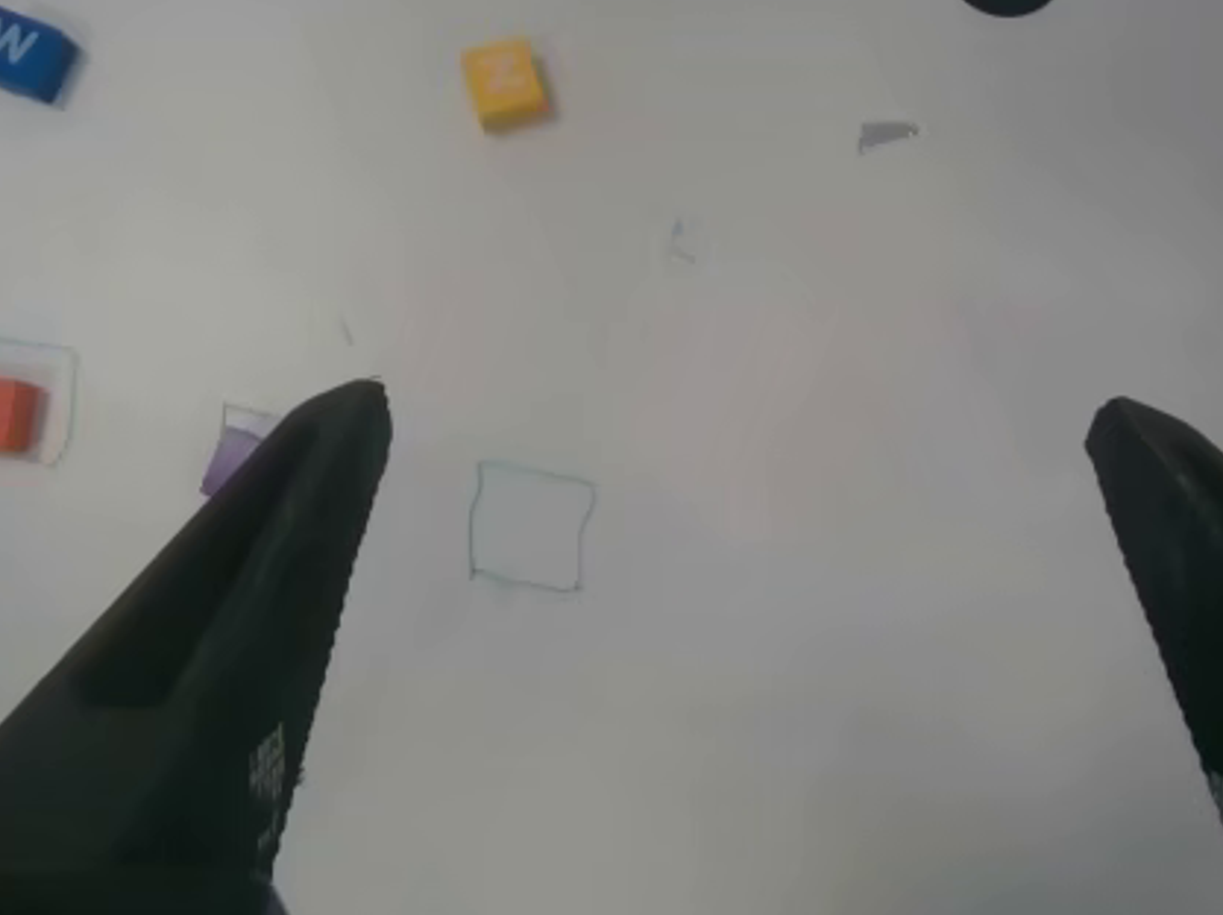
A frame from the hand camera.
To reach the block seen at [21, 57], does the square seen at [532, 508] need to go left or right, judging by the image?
Left.
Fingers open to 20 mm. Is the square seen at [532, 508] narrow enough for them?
No.
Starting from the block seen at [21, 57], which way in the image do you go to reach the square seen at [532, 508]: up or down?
Down.
